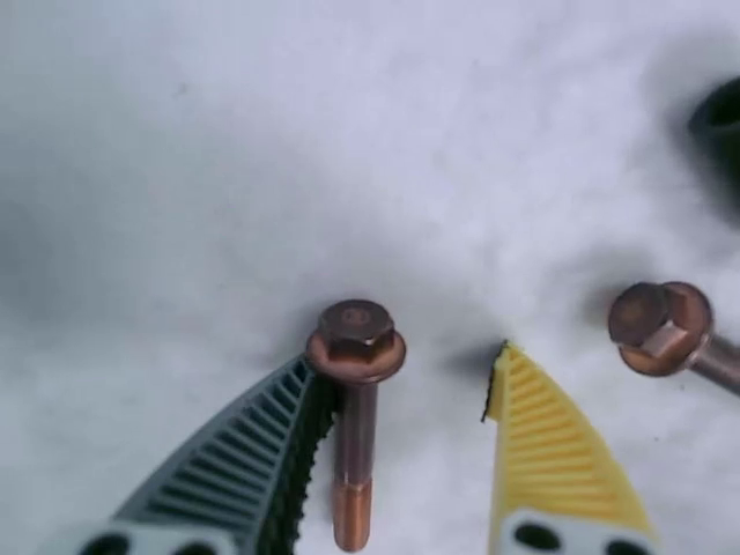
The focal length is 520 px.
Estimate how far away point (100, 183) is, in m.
0.092
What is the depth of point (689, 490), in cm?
13.1
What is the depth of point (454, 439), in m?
0.123
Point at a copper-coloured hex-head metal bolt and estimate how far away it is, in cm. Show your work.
Position in the image: (661, 323)
Endpoints: (670, 373), (688, 284)
Span in pixels = √((688 − 670)² + (373 − 284)²) = 91 px
Physical span ≈ 1.7 cm
Distance = focal length × physical span / span in pixels = 520 × 1.7 / 91 = 9.7 cm
